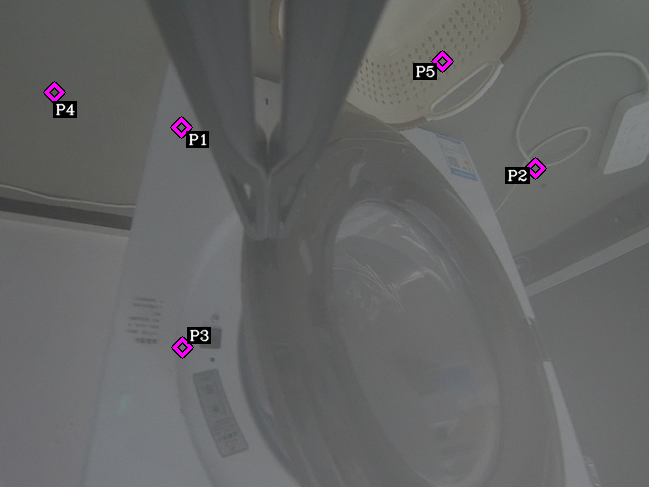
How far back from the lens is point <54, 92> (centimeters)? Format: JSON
{"value_cm": 57.8}
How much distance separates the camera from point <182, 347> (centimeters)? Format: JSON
{"value_cm": 33.2}
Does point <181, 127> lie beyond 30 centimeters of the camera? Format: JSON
{"value": true}
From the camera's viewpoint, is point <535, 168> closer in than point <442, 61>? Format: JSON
{"value": false}
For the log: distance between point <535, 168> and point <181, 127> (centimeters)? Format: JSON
{"value_cm": 88.9}
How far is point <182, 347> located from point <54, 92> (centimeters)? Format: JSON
{"value_cm": 58.5}
